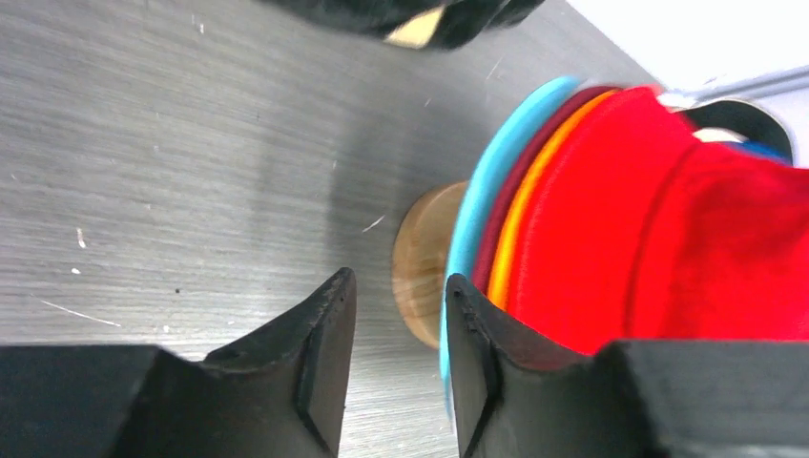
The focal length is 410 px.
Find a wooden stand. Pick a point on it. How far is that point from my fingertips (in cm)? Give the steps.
Where the fingertips would meet: at (397, 281), depth ≈ 14.9 cm
Wooden stand: at (425, 229), depth ≈ 33.5 cm
Ahead = object depth − fingertip depth = 33.5 − 14.9 = 18.6 cm
Right of the fingertips ≈ 2.0 cm
Down from the fingertips ≈ -1.9 cm
Total distance = √(ahead² + right² + down²) = √(18.6² + 2.0² + (-1.9)²) = 18.8 cm
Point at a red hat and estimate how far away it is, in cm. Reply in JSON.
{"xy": [664, 247], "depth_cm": 17.8}
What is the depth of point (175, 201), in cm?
24.7
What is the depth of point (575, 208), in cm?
19.2
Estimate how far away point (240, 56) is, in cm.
27.2
